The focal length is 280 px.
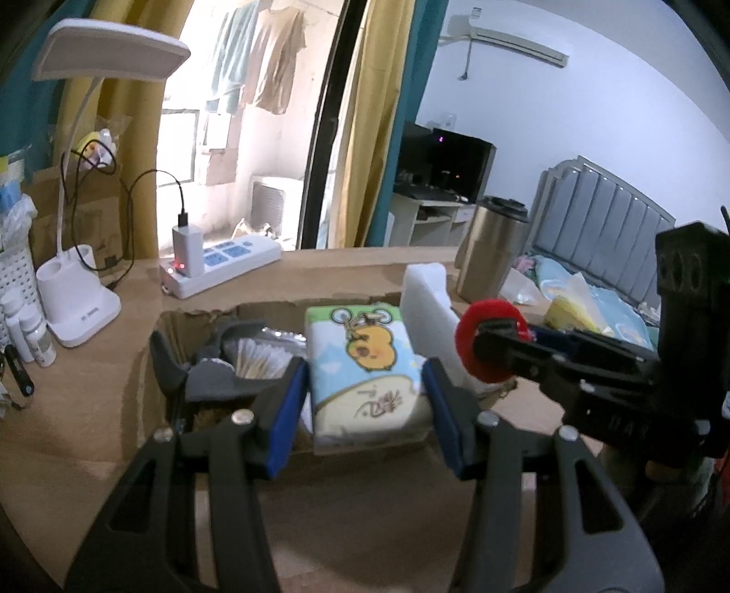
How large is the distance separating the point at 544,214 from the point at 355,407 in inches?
85.62

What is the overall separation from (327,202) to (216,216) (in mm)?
1449

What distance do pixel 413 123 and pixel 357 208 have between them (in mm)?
849

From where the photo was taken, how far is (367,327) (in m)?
0.122

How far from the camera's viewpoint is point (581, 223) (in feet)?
5.093

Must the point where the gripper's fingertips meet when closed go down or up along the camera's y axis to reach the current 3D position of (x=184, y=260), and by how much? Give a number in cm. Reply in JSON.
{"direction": "up", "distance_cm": 7.6}

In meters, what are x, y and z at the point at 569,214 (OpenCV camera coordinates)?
(1.512, -0.592, 1.583)

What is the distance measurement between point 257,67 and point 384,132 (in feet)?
3.303

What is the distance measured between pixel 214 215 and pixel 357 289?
2.259 metres

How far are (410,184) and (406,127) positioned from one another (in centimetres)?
35.2

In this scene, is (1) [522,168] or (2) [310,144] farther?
(1) [522,168]

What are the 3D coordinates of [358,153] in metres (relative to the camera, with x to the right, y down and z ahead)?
(-0.015, -0.487, 0.879)

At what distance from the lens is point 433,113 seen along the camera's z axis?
1770 mm

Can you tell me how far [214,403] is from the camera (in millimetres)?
133

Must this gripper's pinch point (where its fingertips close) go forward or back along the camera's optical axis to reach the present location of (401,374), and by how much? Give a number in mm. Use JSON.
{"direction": "back", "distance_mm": 25}

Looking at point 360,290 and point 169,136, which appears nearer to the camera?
point 360,290

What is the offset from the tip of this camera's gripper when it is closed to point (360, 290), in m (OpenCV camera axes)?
(-0.004, -0.041, 0.269)

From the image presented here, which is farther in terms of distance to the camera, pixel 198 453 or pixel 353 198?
pixel 353 198

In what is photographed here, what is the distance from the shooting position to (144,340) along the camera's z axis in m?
0.223

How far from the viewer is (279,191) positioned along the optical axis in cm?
206.7

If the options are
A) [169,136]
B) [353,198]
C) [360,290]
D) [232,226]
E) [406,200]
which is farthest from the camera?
[232,226]

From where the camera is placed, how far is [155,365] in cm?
14.0

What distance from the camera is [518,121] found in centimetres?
152.9

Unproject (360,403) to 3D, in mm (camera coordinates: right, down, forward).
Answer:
(-1, 38, 93)

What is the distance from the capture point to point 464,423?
0.245 feet

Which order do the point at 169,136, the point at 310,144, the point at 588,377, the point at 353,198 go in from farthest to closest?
the point at 169,136 > the point at 310,144 > the point at 353,198 > the point at 588,377

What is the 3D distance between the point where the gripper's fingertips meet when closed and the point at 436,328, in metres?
0.103
